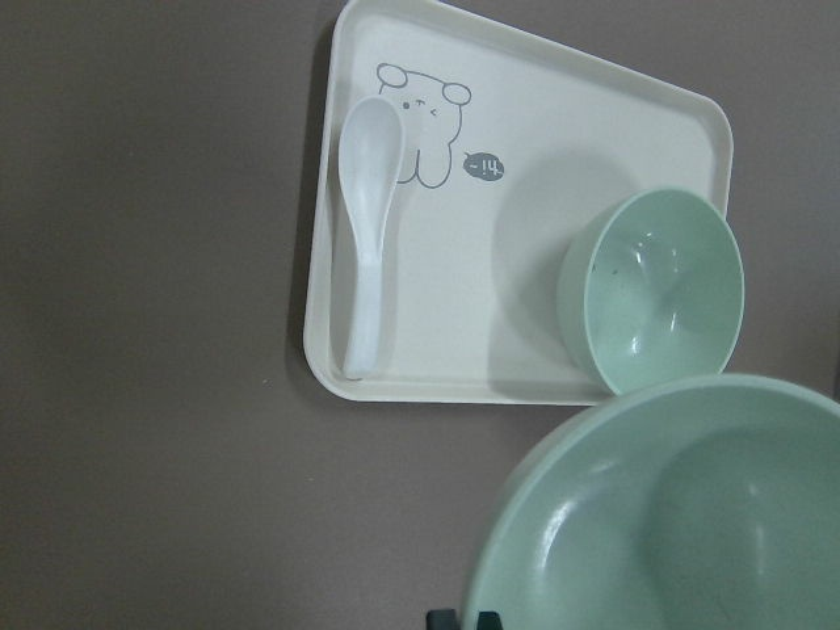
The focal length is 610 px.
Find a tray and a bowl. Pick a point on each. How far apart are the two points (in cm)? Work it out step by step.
Tray: pixel (532, 131), depth ≈ 38.2 cm
Bowl: pixel (651, 274), depth ≈ 41.7 cm
Gap in the image plane ≈ 12.4 cm
Depth gap = 41.7 - 38.2 = 3.5 cm
Distance = sqrt(gap in the image plane^2 + depth gap^2) = sqrt(12.4^2 + 3.5^2) = 12.9 cm
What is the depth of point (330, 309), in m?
0.328
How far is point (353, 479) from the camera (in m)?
0.344
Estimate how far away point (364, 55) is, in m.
0.330
